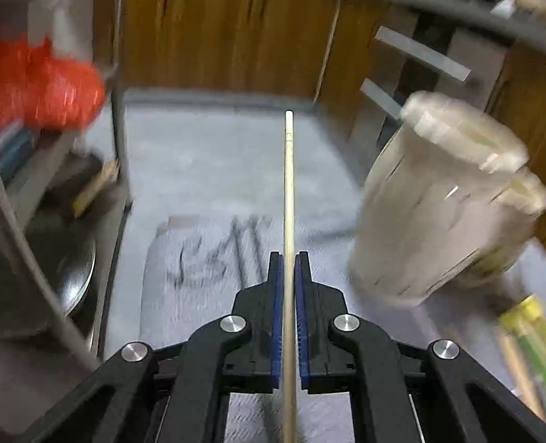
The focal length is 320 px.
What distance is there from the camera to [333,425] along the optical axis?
151mm

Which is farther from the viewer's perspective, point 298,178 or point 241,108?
point 241,108

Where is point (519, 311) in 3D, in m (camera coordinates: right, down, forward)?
(0.231, 0.094, 0.223)

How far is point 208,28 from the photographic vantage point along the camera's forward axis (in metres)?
1.253

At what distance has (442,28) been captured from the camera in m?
0.668

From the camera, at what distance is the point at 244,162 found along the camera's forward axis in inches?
49.68

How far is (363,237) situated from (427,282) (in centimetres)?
5.5

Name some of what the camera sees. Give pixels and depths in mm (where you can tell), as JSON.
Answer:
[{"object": "jar", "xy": [439, 199], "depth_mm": 155}, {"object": "chopstick", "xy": [289, 179]}]

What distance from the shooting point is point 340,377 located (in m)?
0.069

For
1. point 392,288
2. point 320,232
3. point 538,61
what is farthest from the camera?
point 538,61

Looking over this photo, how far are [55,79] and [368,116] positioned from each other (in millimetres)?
1051

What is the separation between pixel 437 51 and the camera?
710mm

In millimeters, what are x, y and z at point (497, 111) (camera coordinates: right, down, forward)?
(511, -237, 551)

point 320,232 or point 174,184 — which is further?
point 174,184

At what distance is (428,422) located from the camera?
0.059 m

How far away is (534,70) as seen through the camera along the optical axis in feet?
1.385

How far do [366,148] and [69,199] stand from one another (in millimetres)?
1023

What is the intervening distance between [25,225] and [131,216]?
2.128ft
